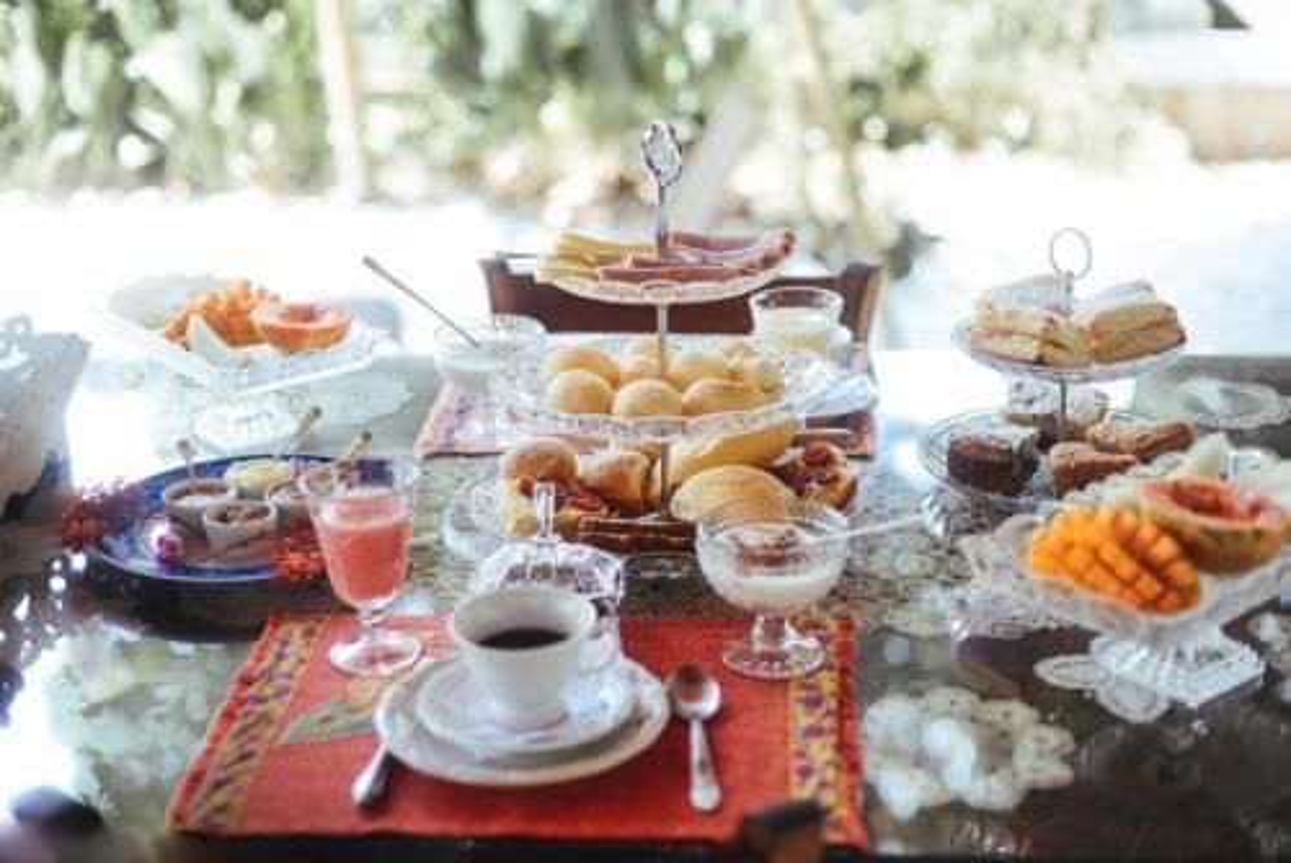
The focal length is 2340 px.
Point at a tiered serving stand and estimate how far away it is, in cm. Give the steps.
Position in the image: (646, 427)
Edges: (450, 546), (775, 267)
Size in pixels = sqrt((775 - 450)^2 + (546 - 267)^2) = 428 px
Real size ≈ 31.9 cm
Distance from the camera = focal length * real size / size in pixels = 2340 * 31.9 / 428 = 174.4 cm
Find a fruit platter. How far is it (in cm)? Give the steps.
Position in the image: (238, 332)
Edges: (107, 311), (370, 355)
Size in pixels = sqrt((370 - 107)^2 + (355 - 311)^2) = 267 px
Real size ≈ 22.8 cm
Distance from the camera = focal length * real size / size in pixels = 2340 * 22.8 / 267 = 199.8 cm
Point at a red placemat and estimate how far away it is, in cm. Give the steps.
Position in the image: (641, 797)
Edges: (192, 766), (858, 745)
Size in pixels = sqrt((858 - 192)^2 + (766 - 745)^2) = 666 px
Real size ≈ 41.8 cm
Distance from the camera = focal length * real size / size in pixels = 2340 * 41.8 / 666 = 146.9 cm
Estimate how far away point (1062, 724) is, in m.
1.50
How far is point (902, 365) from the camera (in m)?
2.14
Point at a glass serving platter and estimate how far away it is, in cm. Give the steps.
Position in the image: (486, 533)
Edges: (445, 518), (863, 497)
Size in pixels = sqrt((863 - 445)^2 + (518 - 497)^2) = 419 px
Real size ≈ 31.8 cm
Distance from the camera = focal length * real size / size in pixels = 2340 * 31.8 / 419 = 177.6 cm
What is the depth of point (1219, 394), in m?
2.04
